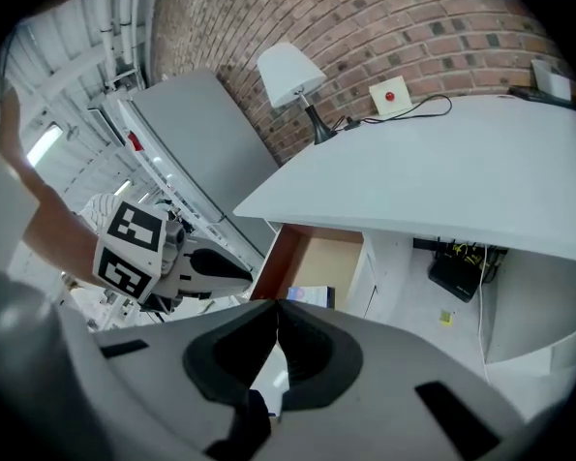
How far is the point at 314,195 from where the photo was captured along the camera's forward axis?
0.690 feet

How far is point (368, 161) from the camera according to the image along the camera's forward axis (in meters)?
0.197

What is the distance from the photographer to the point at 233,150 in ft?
2.392

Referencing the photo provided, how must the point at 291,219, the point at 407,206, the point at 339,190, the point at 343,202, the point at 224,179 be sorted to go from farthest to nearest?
the point at 224,179, the point at 291,219, the point at 339,190, the point at 343,202, the point at 407,206

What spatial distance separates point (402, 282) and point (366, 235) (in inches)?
21.31

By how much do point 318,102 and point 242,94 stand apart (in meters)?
0.501

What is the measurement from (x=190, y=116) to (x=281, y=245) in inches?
31.34

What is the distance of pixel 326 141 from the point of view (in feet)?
1.486

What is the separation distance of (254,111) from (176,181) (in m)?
0.622

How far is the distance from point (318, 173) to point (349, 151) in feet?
0.285

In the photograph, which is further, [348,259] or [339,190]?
[348,259]

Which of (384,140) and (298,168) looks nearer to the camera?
(384,140)

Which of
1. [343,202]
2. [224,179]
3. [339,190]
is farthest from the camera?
[224,179]

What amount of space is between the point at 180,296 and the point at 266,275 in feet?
1.117

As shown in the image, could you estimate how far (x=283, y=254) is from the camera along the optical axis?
0.498m

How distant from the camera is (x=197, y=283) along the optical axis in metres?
0.152

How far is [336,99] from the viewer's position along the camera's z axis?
48.5 centimetres

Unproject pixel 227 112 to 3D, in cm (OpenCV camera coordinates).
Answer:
(-33.9, -67.9, 67.3)

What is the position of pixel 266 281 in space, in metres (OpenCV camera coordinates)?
(-0.069, 0.167, 0.466)

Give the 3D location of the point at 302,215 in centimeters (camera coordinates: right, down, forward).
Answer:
(1.9, -1.9, 18.6)

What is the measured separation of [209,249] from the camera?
0.204m

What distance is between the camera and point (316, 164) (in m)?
0.318

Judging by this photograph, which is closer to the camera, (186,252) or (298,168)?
(186,252)
